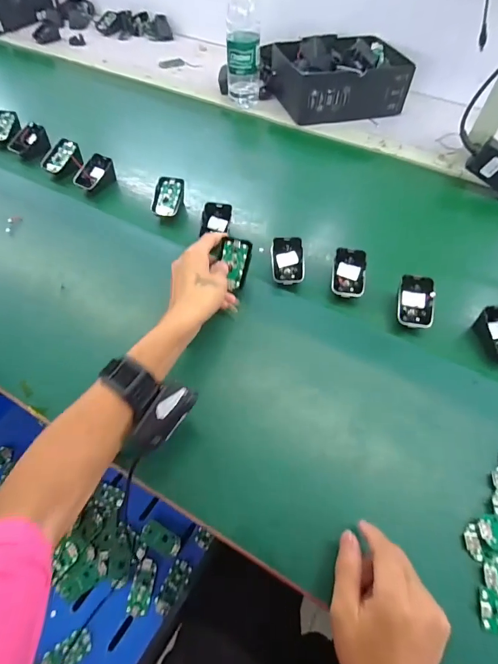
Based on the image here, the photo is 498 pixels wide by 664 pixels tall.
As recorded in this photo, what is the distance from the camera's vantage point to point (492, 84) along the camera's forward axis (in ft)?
1.835

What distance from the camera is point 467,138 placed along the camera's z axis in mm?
597

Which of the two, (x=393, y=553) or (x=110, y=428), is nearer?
(x=393, y=553)

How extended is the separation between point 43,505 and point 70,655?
339mm

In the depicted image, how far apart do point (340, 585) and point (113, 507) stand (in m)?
0.393

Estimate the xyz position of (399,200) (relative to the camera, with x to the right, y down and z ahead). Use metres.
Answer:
(0.353, -0.308, 0.847)

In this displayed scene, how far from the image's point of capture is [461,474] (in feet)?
1.299

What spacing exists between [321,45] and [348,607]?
0.975 m

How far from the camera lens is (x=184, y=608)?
45.0 centimetres

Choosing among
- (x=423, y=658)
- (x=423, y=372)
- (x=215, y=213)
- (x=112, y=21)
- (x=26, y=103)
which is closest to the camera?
(x=423, y=658)

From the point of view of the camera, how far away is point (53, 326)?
57.9cm

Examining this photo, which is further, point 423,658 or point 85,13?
point 85,13

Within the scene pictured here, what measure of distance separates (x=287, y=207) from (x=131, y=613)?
93.5 cm

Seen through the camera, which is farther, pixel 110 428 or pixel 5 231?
pixel 5 231

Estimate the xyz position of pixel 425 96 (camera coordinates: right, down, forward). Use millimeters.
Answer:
(386, -514, 789)

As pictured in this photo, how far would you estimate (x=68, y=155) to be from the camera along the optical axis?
25.25 inches

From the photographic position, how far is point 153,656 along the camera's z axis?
42.1 cm

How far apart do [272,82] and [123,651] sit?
1037 millimetres

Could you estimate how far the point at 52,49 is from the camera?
965 millimetres

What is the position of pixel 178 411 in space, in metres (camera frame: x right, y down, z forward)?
(-0.068, 0.077, 0.350)

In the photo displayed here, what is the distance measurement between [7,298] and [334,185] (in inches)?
30.33

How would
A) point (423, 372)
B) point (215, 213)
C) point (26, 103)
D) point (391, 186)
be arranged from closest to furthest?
point (423, 372) → point (215, 213) → point (391, 186) → point (26, 103)

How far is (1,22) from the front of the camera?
99.6 centimetres
